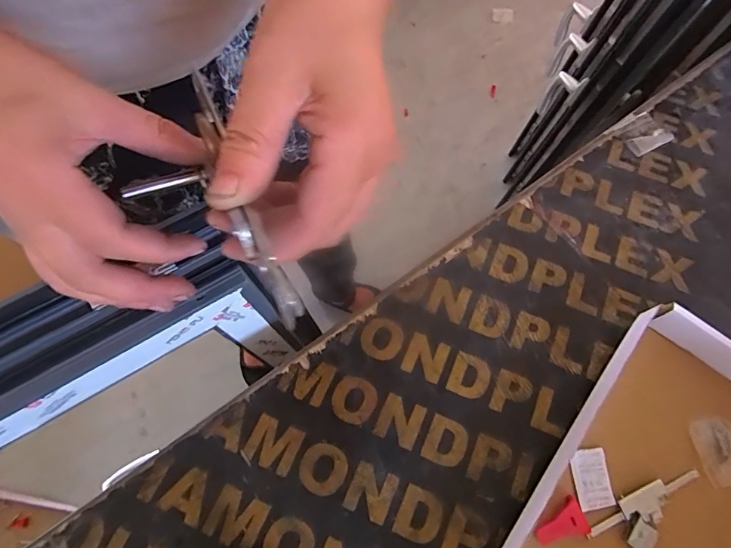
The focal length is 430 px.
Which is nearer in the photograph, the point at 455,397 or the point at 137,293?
the point at 137,293

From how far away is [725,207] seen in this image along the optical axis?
1.240 feet

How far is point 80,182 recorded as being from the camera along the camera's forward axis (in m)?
0.214

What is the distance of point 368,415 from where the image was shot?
330mm

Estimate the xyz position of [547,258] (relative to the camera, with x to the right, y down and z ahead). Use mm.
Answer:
(164, -14, 369)

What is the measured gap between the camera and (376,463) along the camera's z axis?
31.5 centimetres

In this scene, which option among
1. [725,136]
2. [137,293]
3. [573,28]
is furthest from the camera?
[573,28]

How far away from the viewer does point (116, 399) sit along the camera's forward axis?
1.211 meters

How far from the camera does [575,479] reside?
0.960 feet

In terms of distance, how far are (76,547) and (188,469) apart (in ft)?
0.277

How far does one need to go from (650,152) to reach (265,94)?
39.9 cm

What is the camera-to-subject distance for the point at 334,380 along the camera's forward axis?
13.45 inches

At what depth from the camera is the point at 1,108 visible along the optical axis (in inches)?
8.02

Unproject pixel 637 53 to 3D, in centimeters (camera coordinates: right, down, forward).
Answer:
(46.5, -37.6, 69.0)

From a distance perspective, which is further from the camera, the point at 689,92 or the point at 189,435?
the point at 689,92

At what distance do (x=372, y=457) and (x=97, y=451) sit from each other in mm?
1078

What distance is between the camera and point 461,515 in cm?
29.7

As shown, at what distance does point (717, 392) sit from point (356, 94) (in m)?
0.354

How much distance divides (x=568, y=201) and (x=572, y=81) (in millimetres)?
576

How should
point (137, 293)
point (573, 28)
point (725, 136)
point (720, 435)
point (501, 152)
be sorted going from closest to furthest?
1. point (137, 293)
2. point (720, 435)
3. point (725, 136)
4. point (573, 28)
5. point (501, 152)

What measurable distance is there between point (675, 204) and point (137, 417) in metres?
1.264

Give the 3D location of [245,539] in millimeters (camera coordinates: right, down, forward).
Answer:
(-82, 184, 307)

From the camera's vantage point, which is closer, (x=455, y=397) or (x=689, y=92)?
(x=455, y=397)
